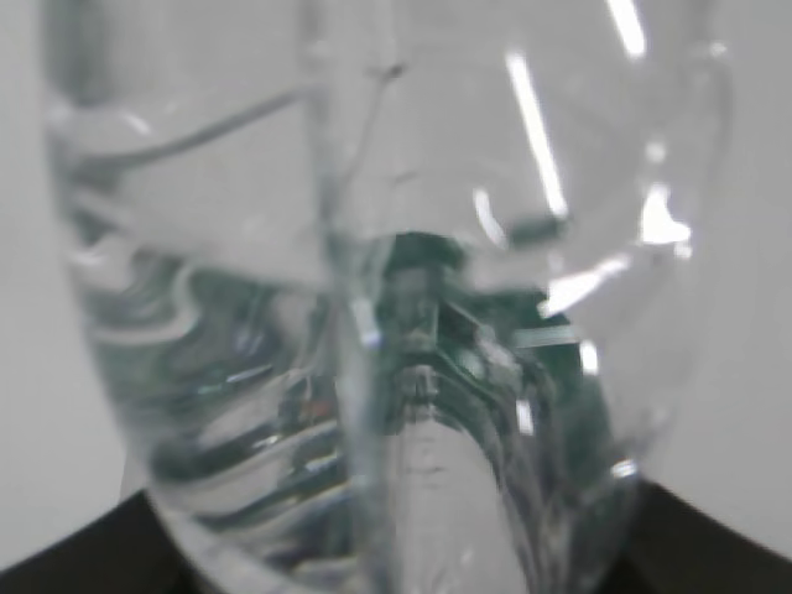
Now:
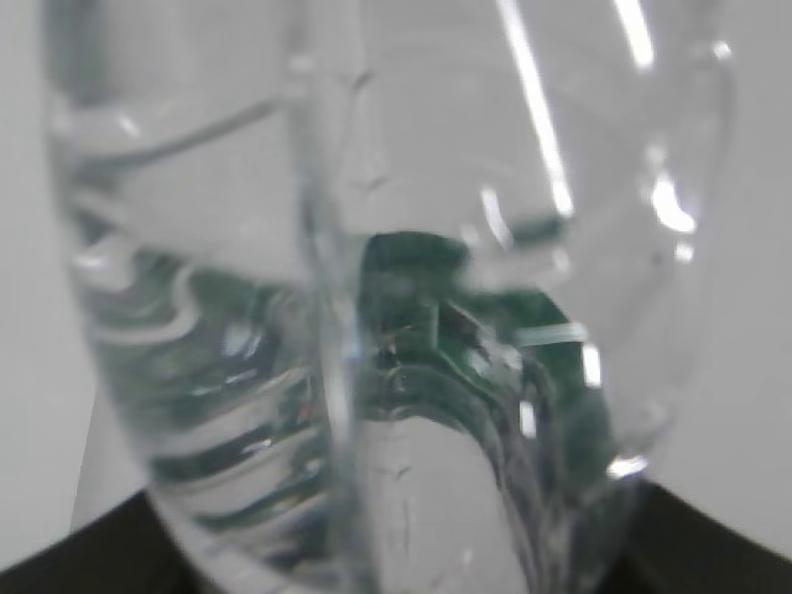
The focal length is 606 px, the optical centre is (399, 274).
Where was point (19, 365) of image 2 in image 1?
[65, 346]
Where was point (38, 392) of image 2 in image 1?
[84, 373]
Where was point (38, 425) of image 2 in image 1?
[85, 404]
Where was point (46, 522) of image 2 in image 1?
[92, 499]
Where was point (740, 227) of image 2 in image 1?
out of view
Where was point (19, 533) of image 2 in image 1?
[67, 509]
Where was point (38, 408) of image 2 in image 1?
[84, 388]
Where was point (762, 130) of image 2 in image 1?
out of view
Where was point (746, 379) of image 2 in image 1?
out of view
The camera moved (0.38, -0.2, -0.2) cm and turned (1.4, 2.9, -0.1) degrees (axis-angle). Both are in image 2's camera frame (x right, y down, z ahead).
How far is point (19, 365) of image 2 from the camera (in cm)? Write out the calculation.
In image 1: (65, 346)
Lens distortion: small
Without the rotation = (65, 346) rotated by (-1.4, -2.9, 0.1) degrees = (22, 363)
Shift in x = 22 - 19 = 3 px, too small to triangulate
Depth ~ 40.5 cm
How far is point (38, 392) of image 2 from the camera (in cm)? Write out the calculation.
In image 1: (84, 373)
Lens distortion: small
Without the rotation = (84, 373) rotated by (-1.4, -2.9, 0.1) degrees = (42, 391)
Shift in x = 42 - 38 = 4 px, too small to triangulate
Depth ~ 42.5 cm
